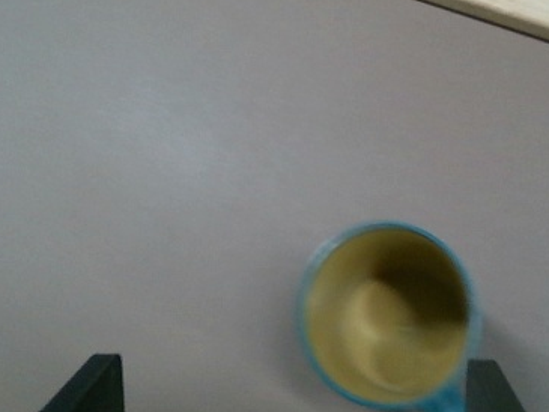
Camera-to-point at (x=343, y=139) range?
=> ~0.396 m.
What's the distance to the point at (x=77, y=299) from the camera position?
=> ~0.422 m.
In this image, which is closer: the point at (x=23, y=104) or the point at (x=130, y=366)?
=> The point at (x=130, y=366).
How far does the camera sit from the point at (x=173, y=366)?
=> ~0.386 m.
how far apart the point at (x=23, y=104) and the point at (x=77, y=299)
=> ~0.178 m.
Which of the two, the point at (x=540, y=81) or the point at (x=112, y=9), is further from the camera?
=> The point at (x=112, y=9).
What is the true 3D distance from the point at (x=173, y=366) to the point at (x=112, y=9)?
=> ~0.299 m.
